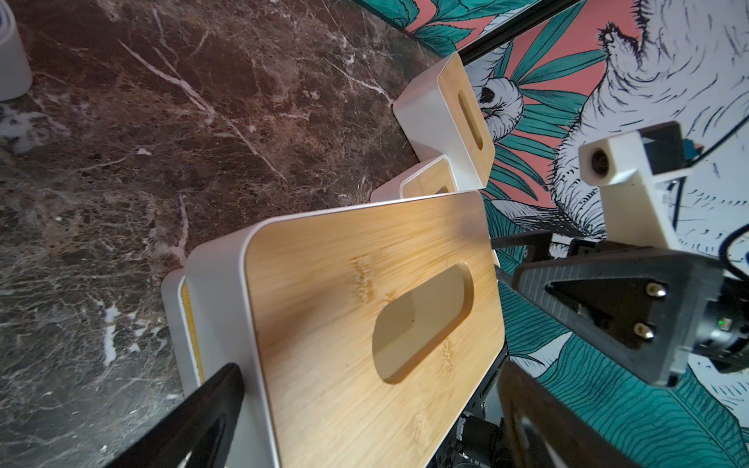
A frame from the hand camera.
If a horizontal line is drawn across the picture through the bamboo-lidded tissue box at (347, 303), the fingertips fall below it.
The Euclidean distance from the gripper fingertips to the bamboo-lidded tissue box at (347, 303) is 1.0 inches.
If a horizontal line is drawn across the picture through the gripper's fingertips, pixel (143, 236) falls above it.
